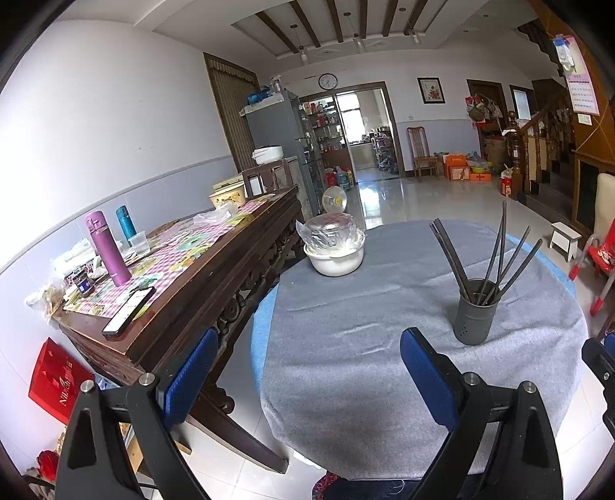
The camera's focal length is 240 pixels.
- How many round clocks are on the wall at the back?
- There is one round clock on the wall.
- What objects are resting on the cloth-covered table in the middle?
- A white bowl with a clear plastic bag in it and a dark perforated cup holding several long dark sticks.
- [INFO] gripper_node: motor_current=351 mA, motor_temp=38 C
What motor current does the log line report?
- 351 mA
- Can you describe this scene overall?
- This is a bright indoor room with white walls, a shiny tiled floor and wooden beams on the ceiling. A cloth-covered table fills the middle, with a dark carved wooden sideboard to its left and a wooden staircase at the back right. Two dark gripper arms with blue pads reach in from the bottom edge.
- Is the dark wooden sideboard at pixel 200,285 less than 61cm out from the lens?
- yes
